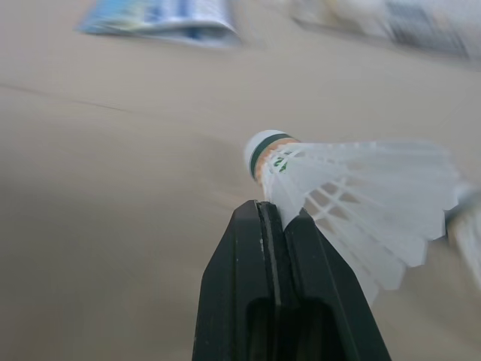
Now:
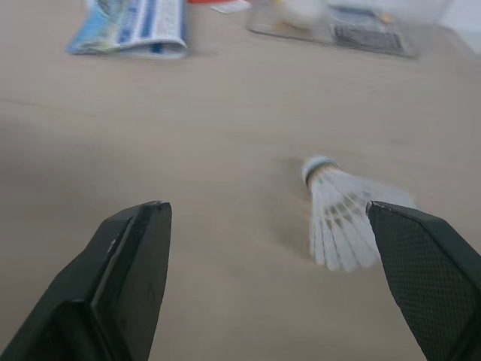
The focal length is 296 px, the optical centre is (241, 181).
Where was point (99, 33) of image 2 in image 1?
[119, 9]
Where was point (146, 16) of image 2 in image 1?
out of view
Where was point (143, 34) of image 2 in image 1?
[178, 14]
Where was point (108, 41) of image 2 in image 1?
[133, 20]
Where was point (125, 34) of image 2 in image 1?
[154, 12]
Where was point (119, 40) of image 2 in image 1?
[148, 19]
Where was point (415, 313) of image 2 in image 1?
on the gripper
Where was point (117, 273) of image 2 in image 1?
on the gripper
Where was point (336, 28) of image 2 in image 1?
[391, 23]
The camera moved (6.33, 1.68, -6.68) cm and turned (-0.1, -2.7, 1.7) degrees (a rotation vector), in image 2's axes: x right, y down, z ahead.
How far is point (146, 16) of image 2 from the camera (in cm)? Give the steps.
Same point in image 1: out of view, so can't triangulate
Depth by eye ≈ 36.8 cm
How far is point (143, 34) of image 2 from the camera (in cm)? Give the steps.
Same point in image 1: (178, 14)
Lens distortion: small
With the camera's turn undone = (178, 14) rotated by (0.1, 2.7, -1.7) degrees = (188, 17)
Parallax in x = 188 - 143 = 45 px
Pixels from centre = 188 - 241 = -53 px
Depth = (focal length · move right - pixels from centre · move ahead) / parallax = (296 · 6.33 - (-53) · (-6.68)) / 45 = (1873.68 - 354.04) / 45 = 1519.64 / 45 = 33.8 cm
